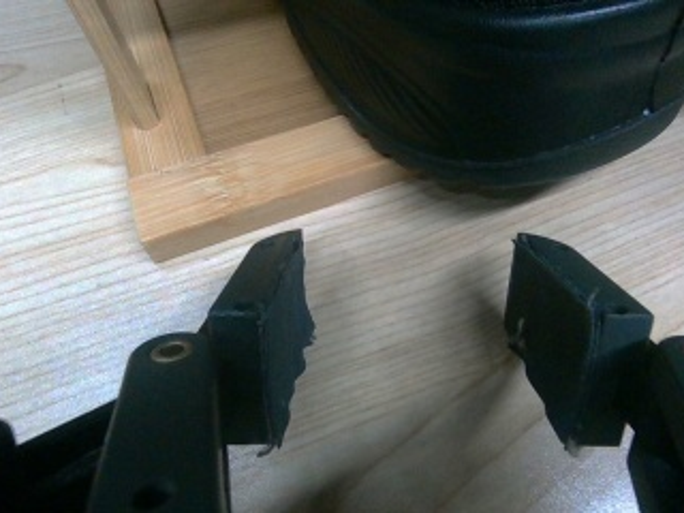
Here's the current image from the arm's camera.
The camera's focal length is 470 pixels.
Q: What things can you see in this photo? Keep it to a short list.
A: Black shoe, wooden rack, gripper jaws, wood-grain surface
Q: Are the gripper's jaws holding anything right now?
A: No, they're empty.
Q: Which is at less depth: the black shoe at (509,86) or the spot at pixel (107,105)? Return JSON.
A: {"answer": "black shoe at (509,86)"}
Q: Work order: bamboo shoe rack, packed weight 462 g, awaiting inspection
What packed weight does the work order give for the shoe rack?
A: The work order gives a packed weight of 462 g.
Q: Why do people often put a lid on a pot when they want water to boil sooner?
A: A lid traps heat and steam, so the water warms up faster.
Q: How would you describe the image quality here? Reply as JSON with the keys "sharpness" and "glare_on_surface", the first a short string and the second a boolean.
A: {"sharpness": "slightly soft", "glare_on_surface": true}
